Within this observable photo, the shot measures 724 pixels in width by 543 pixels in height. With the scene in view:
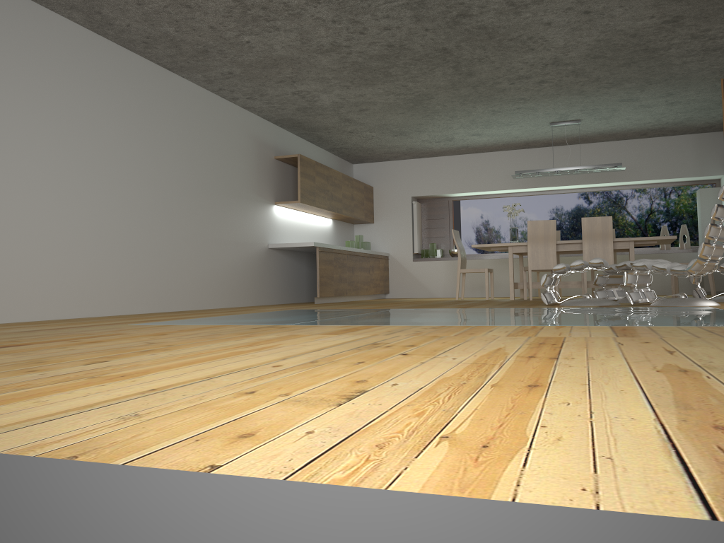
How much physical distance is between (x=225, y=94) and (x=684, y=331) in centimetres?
584

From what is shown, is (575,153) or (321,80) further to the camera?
(575,153)

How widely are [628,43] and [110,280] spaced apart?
5.21 m

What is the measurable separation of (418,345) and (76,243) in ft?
12.8

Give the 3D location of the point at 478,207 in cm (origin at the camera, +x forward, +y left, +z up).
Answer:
(1106, -205, 80)

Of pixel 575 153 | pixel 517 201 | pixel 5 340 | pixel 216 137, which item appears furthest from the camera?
pixel 517 201

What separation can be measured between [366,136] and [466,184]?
89.1 inches

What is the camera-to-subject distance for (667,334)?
8.04 ft

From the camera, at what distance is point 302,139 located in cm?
940

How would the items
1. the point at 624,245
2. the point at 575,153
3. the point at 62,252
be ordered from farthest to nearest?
1. the point at 575,153
2. the point at 624,245
3. the point at 62,252

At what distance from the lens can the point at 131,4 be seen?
4.90m

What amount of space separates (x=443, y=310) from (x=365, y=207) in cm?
564

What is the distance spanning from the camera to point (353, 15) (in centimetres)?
517

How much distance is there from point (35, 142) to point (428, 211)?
7480mm

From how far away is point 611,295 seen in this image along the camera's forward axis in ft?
21.7

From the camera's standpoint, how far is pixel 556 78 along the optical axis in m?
6.85

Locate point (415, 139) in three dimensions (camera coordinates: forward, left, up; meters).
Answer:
(9.59, -0.82, 1.73)

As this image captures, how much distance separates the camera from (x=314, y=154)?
32.2ft

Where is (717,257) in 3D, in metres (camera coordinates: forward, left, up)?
(5.31, -3.02, -0.04)

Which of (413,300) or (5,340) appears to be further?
(413,300)

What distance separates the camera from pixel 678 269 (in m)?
5.21

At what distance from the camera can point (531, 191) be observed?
35.0 ft

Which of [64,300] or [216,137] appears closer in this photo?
[64,300]
